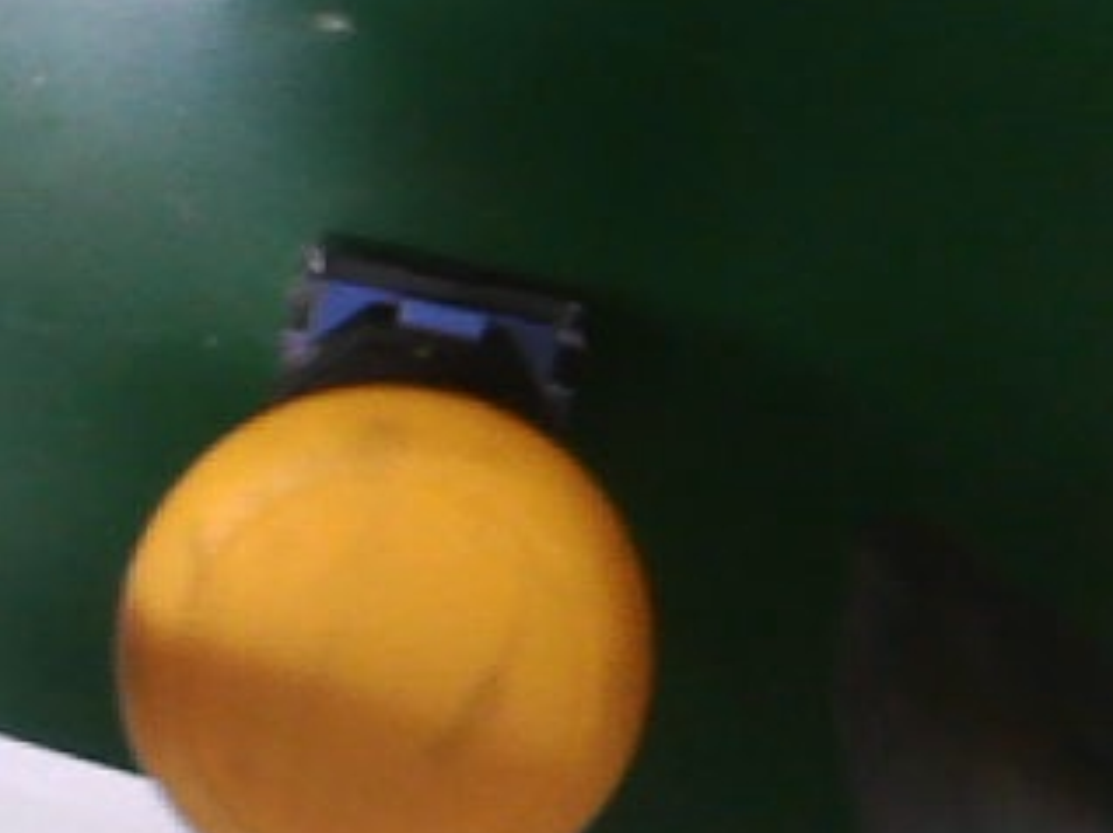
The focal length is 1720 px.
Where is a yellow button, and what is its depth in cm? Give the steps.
Position in the image: (379, 603)
Opposite edges: (120, 649), (649, 649)
Size in pixels = 649 - 120 = 529 px
Real size: about 3.7 cm
Depth = focal length * real size / size in pixels = 1720 * 3.7 / 529 = 12.0 cm
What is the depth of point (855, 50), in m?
0.19
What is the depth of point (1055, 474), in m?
0.19
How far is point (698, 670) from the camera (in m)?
0.20
